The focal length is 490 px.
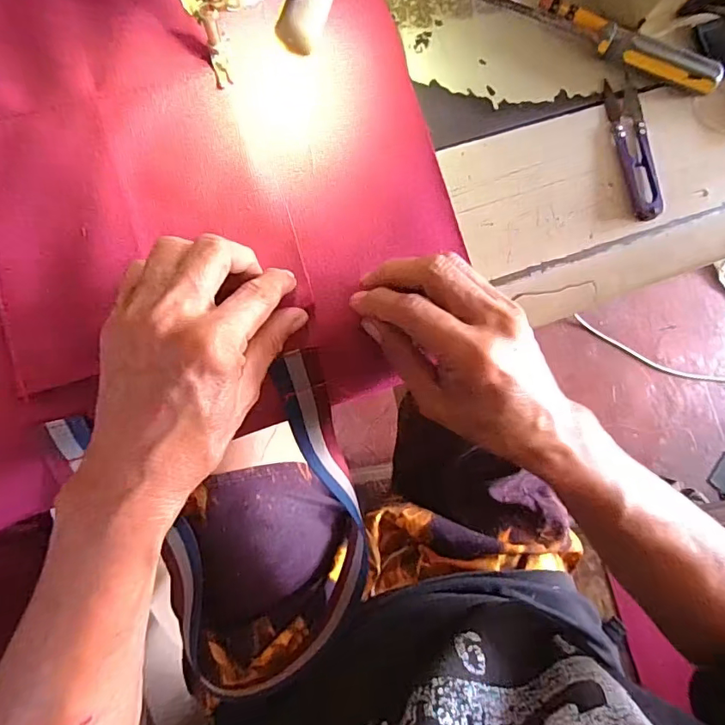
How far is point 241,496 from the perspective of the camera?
0.398 meters

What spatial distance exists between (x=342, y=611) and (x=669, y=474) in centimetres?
101.8

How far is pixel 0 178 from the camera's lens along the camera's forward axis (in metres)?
0.285

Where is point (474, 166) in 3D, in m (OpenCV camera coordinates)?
(0.073, -0.128, 0.310)

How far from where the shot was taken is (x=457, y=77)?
12.46 inches

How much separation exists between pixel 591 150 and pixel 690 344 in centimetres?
101.6

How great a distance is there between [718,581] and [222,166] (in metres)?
0.383

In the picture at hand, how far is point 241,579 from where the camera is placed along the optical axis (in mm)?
392

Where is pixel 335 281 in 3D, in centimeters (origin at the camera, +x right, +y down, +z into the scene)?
(-1.6, -5.0, 29.8)

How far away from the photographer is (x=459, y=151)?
1.021ft

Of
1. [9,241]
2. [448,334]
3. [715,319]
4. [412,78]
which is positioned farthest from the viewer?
[715,319]

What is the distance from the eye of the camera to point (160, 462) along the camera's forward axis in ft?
0.731

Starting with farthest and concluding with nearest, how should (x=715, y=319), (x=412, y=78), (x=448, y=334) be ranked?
(x=715, y=319) > (x=412, y=78) > (x=448, y=334)

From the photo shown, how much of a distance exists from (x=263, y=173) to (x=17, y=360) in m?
0.172

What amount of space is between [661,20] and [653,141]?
8.5 cm

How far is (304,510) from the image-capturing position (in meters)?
0.427

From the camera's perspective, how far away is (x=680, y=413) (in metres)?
1.110

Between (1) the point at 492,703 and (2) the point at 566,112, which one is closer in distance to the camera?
(1) the point at 492,703

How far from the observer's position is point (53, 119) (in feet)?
0.948

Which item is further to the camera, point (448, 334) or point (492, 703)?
point (492, 703)

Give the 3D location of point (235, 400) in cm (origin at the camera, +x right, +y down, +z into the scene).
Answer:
(-6.1, 1.8, 24.1)

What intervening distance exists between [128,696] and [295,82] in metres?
0.351

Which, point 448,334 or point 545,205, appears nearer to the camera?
point 448,334
